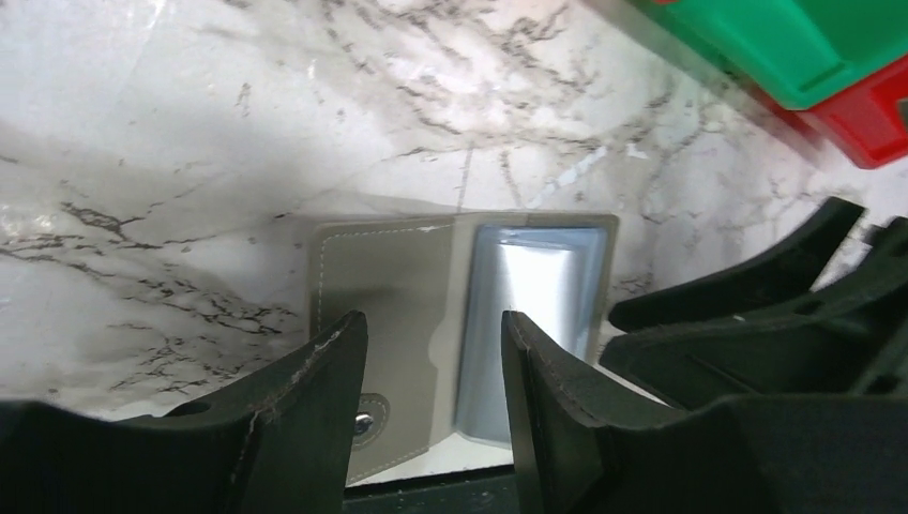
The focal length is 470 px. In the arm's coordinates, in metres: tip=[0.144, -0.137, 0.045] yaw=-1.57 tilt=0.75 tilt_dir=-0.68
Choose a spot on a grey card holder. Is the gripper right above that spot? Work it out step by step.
Grey card holder: at (389, 267)
Where the gripper would land: (388, 284)
Offset right in the picture ≈ 0.001 m
Offset up in the picture ≈ 0.007 m
Picture right, in the arm's axes = (cos(yaw), sin(yaw)) = (cos(-1.57), sin(-1.57)) = (0.001, -1.000)
Picture up, in the arm's axes = (-sin(yaw), cos(yaw)) = (1.000, 0.001)
Move = offset right × picture right + offset up × picture up = 0.001 × (0.001, -1.000) + 0.007 × (1.000, 0.001) = (0.007, -0.001) m
Target = tip + move = (0.144, -0.137) + (0.007, -0.001) = (0.151, -0.138) m
Length of the move = √(0.007² + (-0.001)²) = 0.007 m
Lined up (within 0.02 m)? 0.007 < 0.02, so yes
